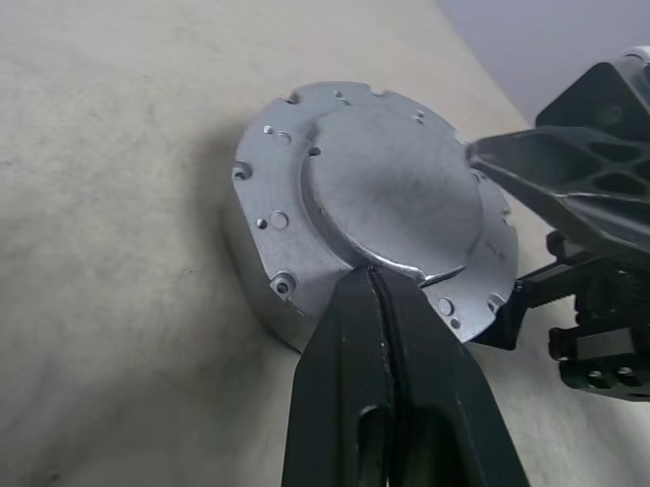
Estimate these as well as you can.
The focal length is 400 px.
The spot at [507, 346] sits 153 millimeters from the camera.
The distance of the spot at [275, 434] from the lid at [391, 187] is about 78 millimeters.
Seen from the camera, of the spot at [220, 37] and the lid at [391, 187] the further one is the spot at [220, 37].
